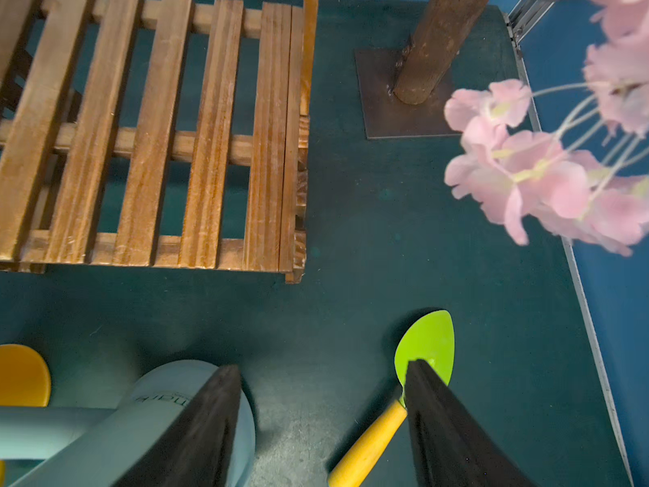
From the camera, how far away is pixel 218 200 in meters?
0.188

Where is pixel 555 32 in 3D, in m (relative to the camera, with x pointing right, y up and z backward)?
(0.367, 0.315, -0.444)

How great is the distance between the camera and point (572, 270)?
0.378 m

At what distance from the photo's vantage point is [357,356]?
32.3 centimetres

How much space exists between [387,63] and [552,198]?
368mm

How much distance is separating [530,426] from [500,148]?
34.9 centimetres

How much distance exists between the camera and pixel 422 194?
371 millimetres

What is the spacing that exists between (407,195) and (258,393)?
0.288 meters

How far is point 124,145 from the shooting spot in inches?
7.56

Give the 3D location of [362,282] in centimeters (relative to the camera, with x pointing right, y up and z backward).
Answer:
(4.6, -4.3, -33.9)

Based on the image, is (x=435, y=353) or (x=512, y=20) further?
(x=512, y=20)

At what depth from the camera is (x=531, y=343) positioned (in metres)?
0.352

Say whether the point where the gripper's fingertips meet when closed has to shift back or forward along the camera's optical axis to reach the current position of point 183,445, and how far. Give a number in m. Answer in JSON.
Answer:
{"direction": "back", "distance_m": 0.035}

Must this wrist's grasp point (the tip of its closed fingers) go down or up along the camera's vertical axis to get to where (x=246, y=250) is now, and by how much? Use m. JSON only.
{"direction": "up", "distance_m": 0.043}

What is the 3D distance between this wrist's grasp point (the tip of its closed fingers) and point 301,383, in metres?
0.235

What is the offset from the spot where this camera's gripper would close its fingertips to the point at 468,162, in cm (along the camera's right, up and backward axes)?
(6.4, 8.0, -2.6)

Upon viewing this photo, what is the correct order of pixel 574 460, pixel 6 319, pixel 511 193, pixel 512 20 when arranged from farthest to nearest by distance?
pixel 512 20 > pixel 574 460 > pixel 6 319 > pixel 511 193

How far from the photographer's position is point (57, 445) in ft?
0.608

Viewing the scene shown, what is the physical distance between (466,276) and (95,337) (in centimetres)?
43.9

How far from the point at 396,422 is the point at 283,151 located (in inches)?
10.90

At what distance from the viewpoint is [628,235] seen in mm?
121

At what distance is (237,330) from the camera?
31.1cm

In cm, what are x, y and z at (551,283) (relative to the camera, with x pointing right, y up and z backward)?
(28.9, -4.7, -37.1)

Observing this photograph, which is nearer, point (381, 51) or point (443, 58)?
point (443, 58)

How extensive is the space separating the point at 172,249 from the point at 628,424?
0.519 m

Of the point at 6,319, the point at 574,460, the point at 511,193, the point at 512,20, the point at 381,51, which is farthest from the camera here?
the point at 512,20

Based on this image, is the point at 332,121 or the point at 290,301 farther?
the point at 332,121
